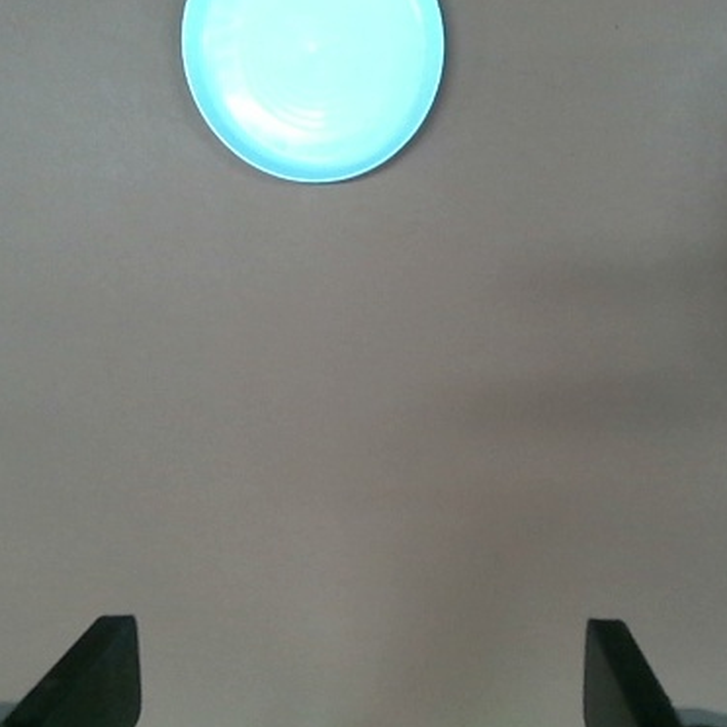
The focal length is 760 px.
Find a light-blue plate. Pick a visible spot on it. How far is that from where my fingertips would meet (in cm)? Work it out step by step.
Where the fingertips would meet: pixel (361, 662), depth: about 16.4 cm
Light-blue plate: pixel (313, 43), depth: about 54.7 cm
Ahead = object depth - fingertip depth = 54.7 - 16.4 = 38.3 cm
Right of the fingertips: about -5.9 cm
Down from the fingertips: about -30.3 cm
Total distance = sqrt(ahead^2 + right^2 + down^2) = sqrt(38.3^2 + (-5.9)^2 + (-30.3)^2) = 49.2 cm
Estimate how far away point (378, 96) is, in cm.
55.4
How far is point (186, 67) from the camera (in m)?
0.537
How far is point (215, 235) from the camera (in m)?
0.584
